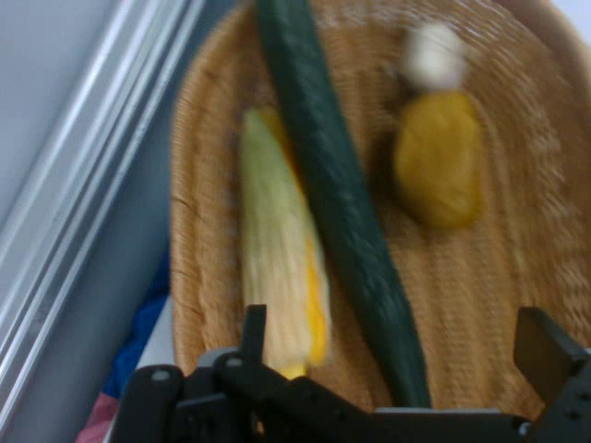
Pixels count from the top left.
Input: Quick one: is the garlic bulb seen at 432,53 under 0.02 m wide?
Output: nope
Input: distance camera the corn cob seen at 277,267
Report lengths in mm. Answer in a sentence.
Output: The corn cob seen at 277,267 appears at a camera distance of 349 mm.
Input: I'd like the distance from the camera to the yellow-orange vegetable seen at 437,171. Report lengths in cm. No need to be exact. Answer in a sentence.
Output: The estimated depth of the yellow-orange vegetable seen at 437,171 from the camera is 35 cm.
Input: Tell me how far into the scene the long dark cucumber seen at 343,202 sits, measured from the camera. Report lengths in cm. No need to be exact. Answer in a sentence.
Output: The long dark cucumber seen at 343,202 sits 34 cm from the camera.
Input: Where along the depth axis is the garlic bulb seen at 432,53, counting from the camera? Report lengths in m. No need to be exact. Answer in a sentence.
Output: The garlic bulb seen at 432,53 sits 0.38 m from the camera.
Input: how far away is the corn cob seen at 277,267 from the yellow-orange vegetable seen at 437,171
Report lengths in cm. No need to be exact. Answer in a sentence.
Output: The Euclidean distance from the yellow-orange vegetable seen at 437,171 to the corn cob seen at 277,267 measures 12 cm.
